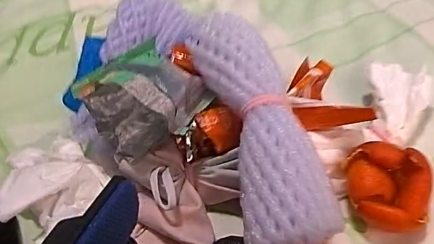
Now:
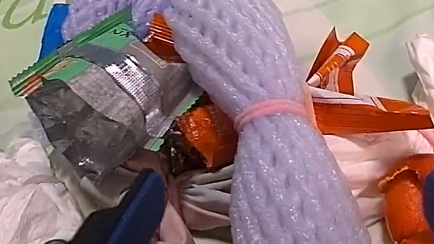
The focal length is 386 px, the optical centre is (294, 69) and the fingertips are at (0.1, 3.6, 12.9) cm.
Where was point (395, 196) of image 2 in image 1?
[353, 171]
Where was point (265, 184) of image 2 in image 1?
[263, 147]
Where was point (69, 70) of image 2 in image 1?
[120, 77]
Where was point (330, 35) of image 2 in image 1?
[304, 63]
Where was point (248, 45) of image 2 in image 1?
[248, 61]
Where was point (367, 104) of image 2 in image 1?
[331, 105]
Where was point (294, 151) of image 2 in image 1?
[282, 125]
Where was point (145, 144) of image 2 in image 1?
[175, 131]
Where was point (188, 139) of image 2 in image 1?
[203, 131]
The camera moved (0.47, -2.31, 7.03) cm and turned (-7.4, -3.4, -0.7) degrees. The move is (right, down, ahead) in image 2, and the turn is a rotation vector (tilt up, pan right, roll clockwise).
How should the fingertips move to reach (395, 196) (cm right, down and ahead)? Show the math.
In image 1: (353, 171)
Lens distortion: large, but it has little effect on this depth
Without the rotation = (353, 171) rotated by (7.4, 3.4, 0.7) degrees = (374, 121)
Disparity in y = 121 − 196 = -75 px
Pixels from centre = 121 − 69 = 52 px
Depth = (focal length × move down − pixels from centre × move ahead) ÷ disparity = (386 × (-2.31) − 52 × 7.03) ÷ (-75) = (-891.66 − 365.56) ÷ (-75) = -1257.22 ÷ (-75) = 16.8 cm
Right of the camera ≈ 4.7 cm
Down from the camera ≈ 5.9 cm
Offset = (right, down, depth) − fingertips = (4.7, 5.9, 16.8) − (0.1, 3.6, 12.9) = (4.6, 2.3, 3.9) cm
Is that point where the fingertips would close? no
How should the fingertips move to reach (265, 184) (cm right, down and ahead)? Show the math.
In image 1: (263, 147)
Lens distortion: small
Without the rotation = (263, 147) rotated by (7.4, 3.4, 0.7) degrees = (286, 96)
Disparity in y = 96 − 184 = -88 px
Pixels from centre = 96 − 69 = 27 px
Depth = (focal length × move down − pixels from centre × move ahead) ÷ disparity = (386 × (-2.31) − 27 × 7.03) ÷ (-88) = (-891.66 − 189.81) ÷ (-88) = -1081.47 ÷ (-88) = 12.3 cm
Right of the camera ≈ -1.0 cm
Down from the camera ≈ 3.8 cm
Offset = (right, down, depth) − fingertips = (-1.0, 3.8, 12.3) − (0.1, 3.6, 12.9) = (-1.1, 0.2, -0.6) cm
Is that point where the fingertips would close? yes
